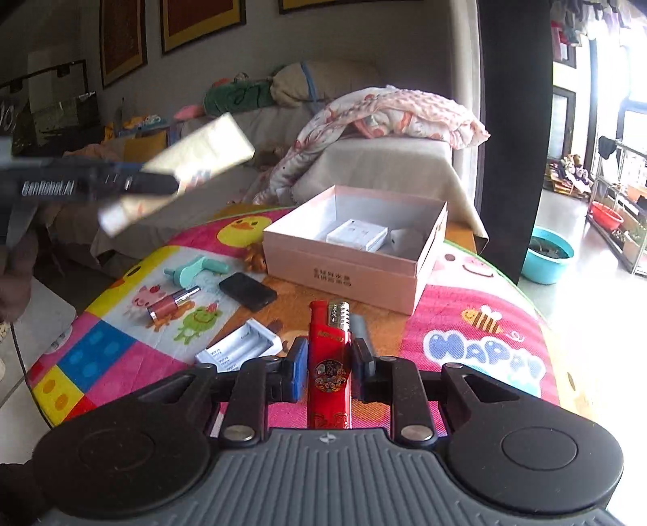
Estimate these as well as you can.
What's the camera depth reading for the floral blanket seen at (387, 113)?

That's 20.7 inches.

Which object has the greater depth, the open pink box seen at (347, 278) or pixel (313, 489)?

The open pink box seen at (347, 278) is more distant.

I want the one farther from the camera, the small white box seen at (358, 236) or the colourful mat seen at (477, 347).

It's the small white box.

